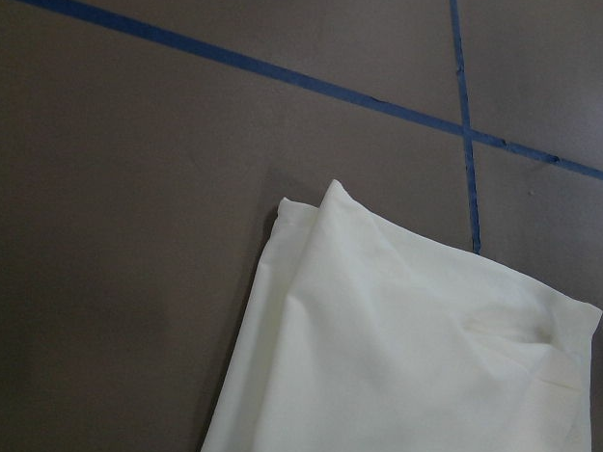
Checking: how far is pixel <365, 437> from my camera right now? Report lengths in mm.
Around 254 mm.
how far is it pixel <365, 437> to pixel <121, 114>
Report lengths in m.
Around 0.225 m.
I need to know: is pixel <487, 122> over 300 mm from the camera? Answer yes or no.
Yes.
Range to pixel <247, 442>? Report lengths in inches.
Around 9.0 in.
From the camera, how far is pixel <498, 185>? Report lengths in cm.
Around 39.1 cm.
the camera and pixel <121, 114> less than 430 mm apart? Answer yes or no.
Yes.
